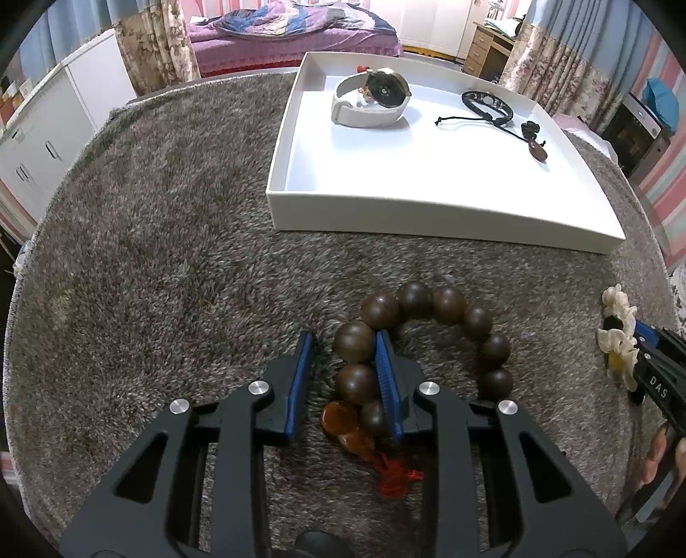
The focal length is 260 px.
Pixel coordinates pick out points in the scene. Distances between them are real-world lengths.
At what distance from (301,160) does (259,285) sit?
101 mm

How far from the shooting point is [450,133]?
0.719 feet

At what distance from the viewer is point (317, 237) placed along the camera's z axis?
15.6 cm

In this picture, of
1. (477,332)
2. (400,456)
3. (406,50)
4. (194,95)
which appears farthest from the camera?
(406,50)

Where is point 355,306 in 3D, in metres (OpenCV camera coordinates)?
(0.007, 0.017, 0.140)

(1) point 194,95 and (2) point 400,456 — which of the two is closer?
(2) point 400,456

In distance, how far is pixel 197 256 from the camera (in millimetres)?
145

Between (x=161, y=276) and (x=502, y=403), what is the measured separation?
0.182m

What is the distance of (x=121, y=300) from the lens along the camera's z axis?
127 mm

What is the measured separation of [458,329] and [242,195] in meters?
0.161

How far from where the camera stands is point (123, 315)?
0.123 meters

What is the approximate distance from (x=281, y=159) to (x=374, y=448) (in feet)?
0.559

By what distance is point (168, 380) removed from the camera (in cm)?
11.2

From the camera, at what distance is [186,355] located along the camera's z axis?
0.391 feet

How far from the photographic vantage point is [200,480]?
4.8cm

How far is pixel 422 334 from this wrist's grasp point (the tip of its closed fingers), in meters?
0.044

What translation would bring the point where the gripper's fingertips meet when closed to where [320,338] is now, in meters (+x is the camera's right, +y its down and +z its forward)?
(-0.011, -0.002, 0.000)

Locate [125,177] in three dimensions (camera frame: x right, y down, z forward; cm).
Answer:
(-20.2, -9.0, 17.3)

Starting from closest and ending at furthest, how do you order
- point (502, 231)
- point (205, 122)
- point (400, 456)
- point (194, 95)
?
1. point (400, 456)
2. point (502, 231)
3. point (205, 122)
4. point (194, 95)

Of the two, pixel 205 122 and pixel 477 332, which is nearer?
pixel 477 332

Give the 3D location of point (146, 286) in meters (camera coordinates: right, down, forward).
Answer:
(-0.123, 0.008, 0.133)

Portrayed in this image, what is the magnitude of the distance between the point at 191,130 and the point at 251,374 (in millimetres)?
232

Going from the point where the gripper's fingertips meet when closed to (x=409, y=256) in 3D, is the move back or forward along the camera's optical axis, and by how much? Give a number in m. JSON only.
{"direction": "forward", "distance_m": 0.025}

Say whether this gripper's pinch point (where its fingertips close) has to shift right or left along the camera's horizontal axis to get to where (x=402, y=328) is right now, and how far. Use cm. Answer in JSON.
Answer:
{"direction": "right", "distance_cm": 3.2}

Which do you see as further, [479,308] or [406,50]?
[406,50]

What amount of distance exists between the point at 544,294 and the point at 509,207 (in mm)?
77

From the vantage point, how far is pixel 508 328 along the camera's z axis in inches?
5.53
